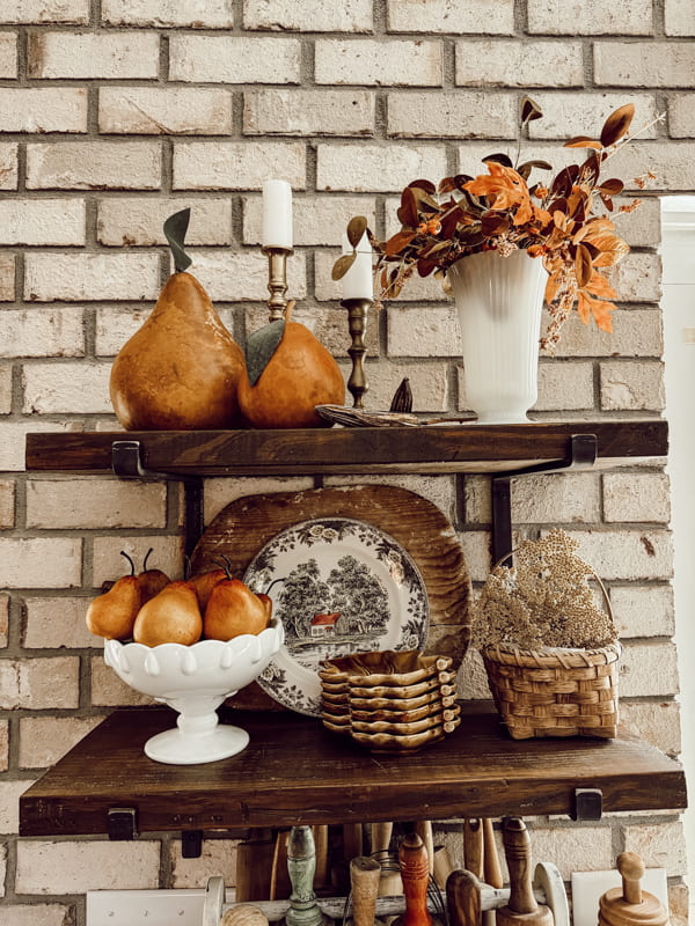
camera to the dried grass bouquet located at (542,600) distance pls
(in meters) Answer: around 1.191 m
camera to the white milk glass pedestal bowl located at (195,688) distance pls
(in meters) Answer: around 1.141 m
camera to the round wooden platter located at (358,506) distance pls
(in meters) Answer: around 1.401 m
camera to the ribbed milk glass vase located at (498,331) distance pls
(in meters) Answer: around 1.198 m
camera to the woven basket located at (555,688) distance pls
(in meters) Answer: around 1.175 m
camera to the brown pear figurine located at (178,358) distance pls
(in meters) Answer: around 1.163 m
